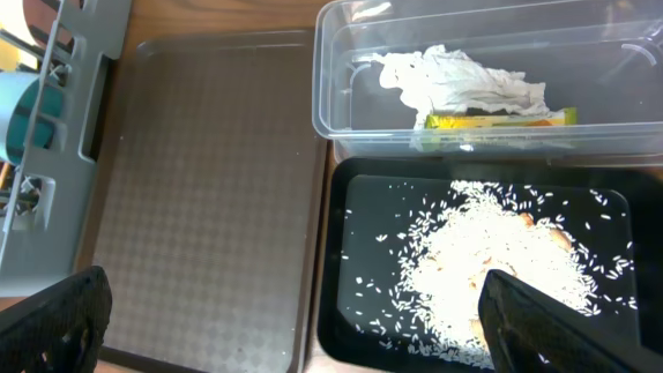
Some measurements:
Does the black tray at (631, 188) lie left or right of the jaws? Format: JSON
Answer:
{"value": "right"}
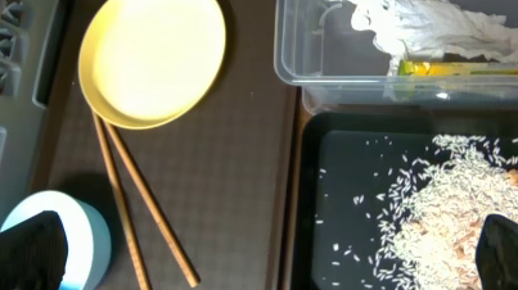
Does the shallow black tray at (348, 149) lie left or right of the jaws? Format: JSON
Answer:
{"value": "right"}
